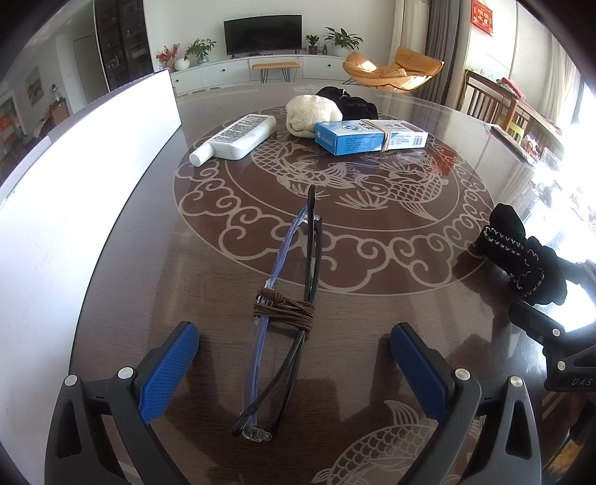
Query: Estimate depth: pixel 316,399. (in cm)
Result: Approximately 9.6 cm.
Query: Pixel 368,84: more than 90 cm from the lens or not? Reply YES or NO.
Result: YES
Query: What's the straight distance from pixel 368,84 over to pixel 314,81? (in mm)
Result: Best guess: 995 mm.
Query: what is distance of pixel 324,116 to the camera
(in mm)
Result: It's about 207 mm away.
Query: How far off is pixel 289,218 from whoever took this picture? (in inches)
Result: The camera is 6.4 in from pixel 289,218.
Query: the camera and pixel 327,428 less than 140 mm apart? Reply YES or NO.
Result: YES
